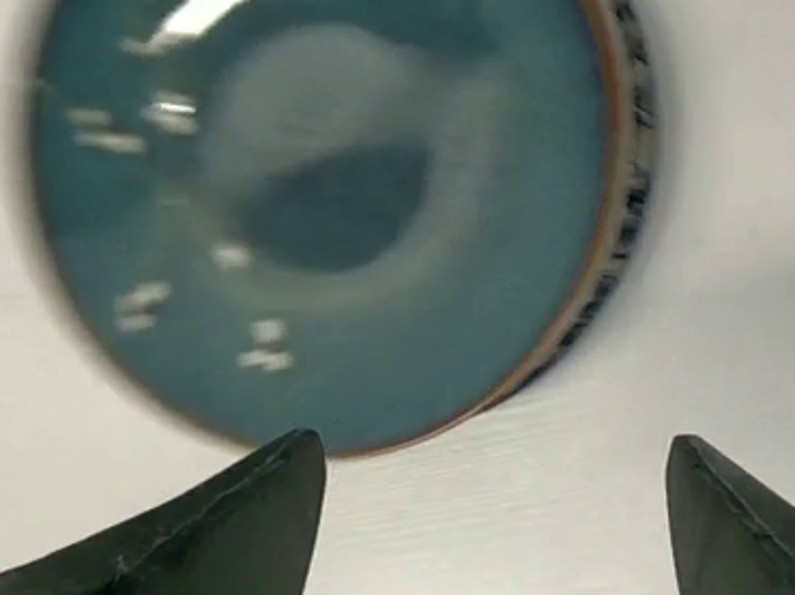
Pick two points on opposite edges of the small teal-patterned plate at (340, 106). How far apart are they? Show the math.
Real size ≈ 23.2 cm
Edges: (26, 146), (652, 146)
Size in the image = 652 - 26 = 626 px
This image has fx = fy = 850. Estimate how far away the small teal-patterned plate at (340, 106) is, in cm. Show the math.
Distance from the camera = focal length × real size / size in the image = 850 × 23.2 / 626 = 31.5 cm
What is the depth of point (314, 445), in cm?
15.0
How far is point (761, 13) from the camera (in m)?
0.31
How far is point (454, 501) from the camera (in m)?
0.35
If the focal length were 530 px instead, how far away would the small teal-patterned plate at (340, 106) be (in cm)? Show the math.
Distance from the camera = focal length × real size / size in the image = 530 × 23.2 / 626 = 19.6 cm
